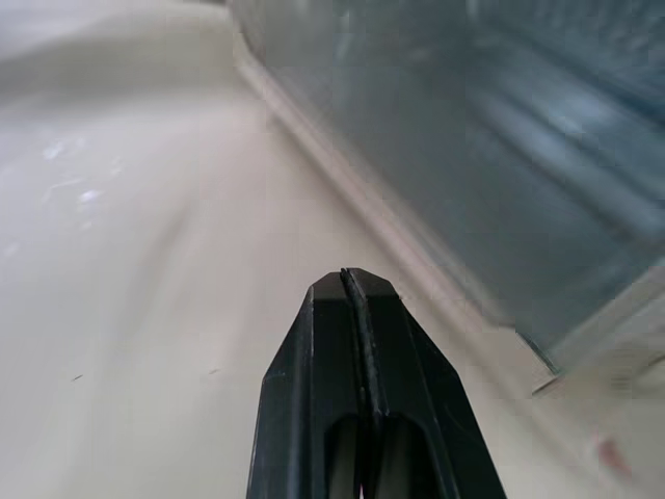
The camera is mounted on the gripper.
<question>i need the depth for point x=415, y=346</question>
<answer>about 6.9 cm</answer>
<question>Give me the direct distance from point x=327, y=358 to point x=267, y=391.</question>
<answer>about 1.2 cm</answer>
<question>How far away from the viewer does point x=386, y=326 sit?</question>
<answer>about 7.0 cm</answer>
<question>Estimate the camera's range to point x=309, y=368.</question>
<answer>about 6.4 cm</answer>
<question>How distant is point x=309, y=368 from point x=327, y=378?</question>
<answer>about 0.4 cm</answer>
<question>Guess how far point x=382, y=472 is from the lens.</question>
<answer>about 6.2 cm</answer>
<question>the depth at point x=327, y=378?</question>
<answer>about 6.1 cm</answer>
